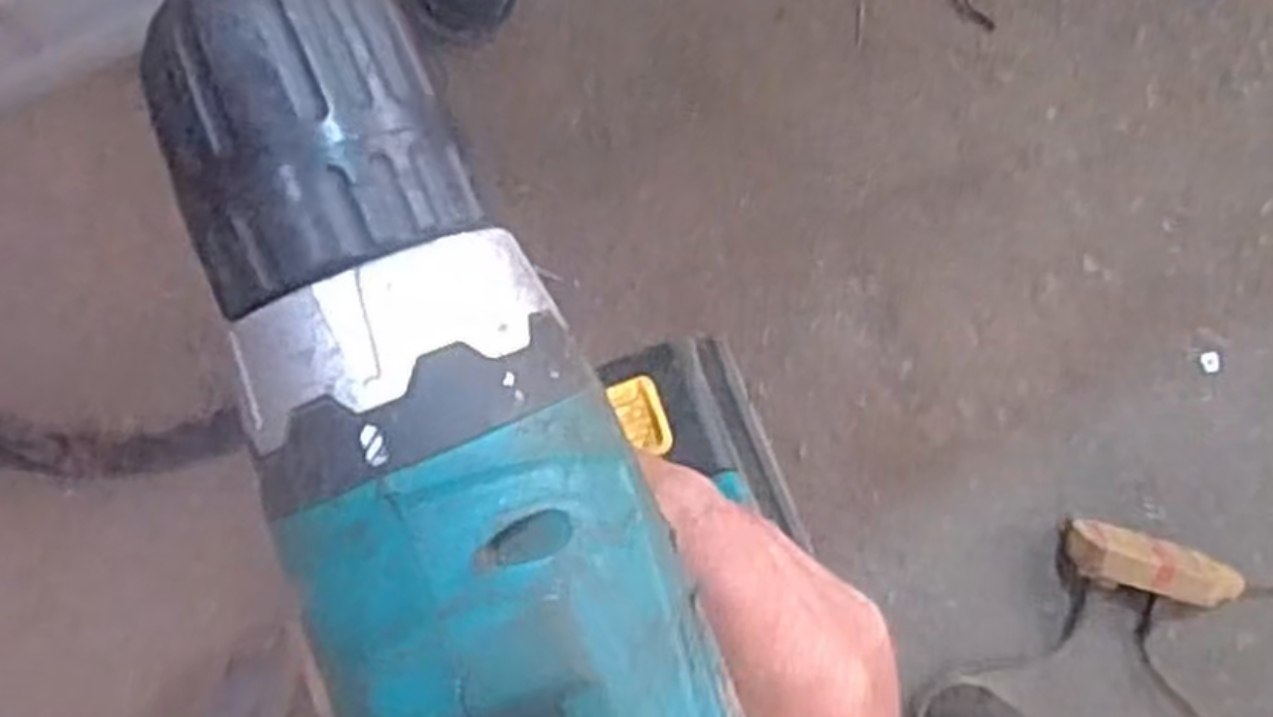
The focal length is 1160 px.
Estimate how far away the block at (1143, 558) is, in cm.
110.5
